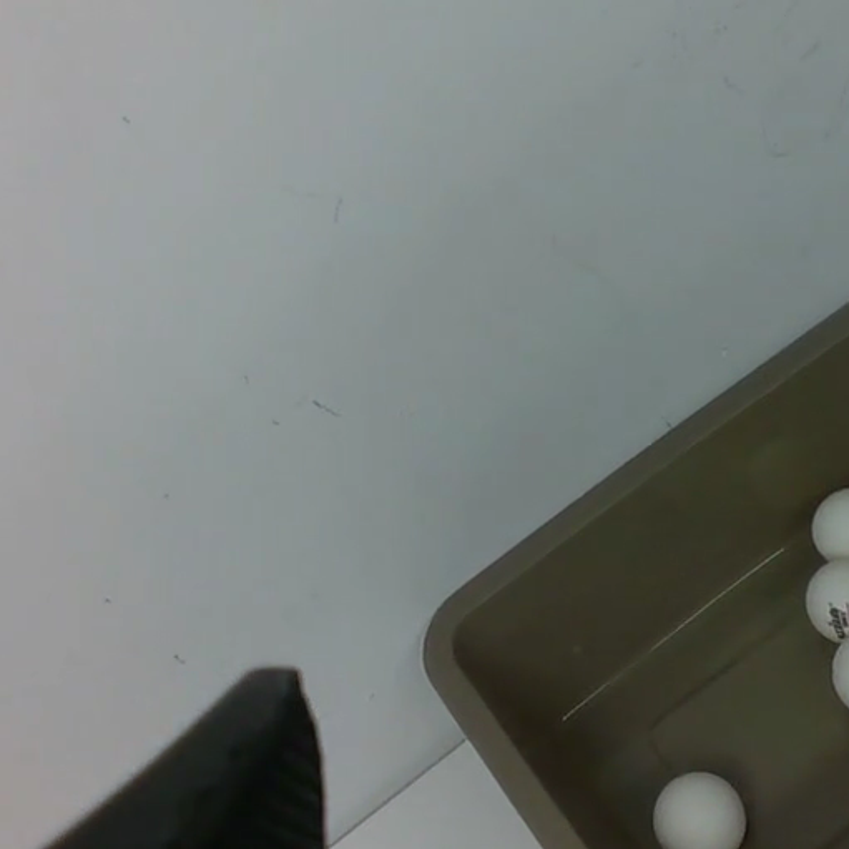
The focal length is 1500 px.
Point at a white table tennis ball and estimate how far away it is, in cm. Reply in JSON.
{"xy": [698, 816], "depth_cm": 62.5}
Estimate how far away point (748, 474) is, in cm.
70.7
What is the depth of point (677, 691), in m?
0.707
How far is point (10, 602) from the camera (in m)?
0.526
